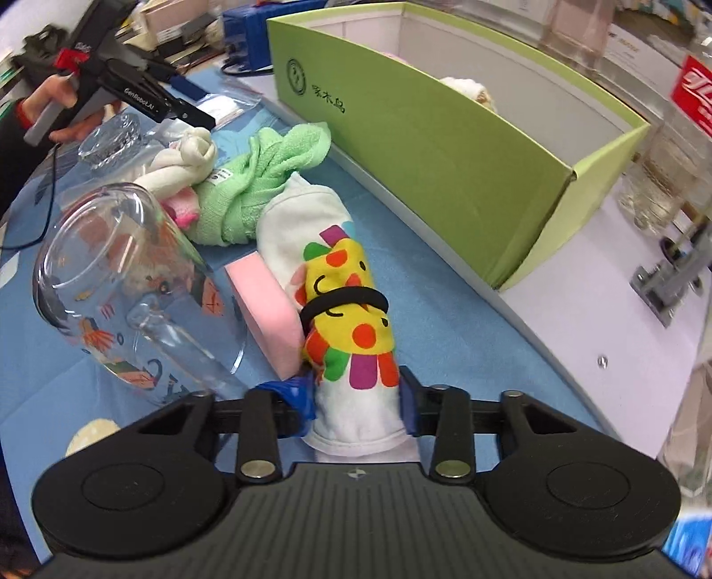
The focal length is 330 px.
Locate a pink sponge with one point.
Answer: <267, 307>
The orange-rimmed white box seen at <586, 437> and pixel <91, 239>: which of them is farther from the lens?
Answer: Not in the image
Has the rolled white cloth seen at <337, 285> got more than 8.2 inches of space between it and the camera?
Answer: No
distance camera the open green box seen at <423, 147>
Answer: About 6.2 inches
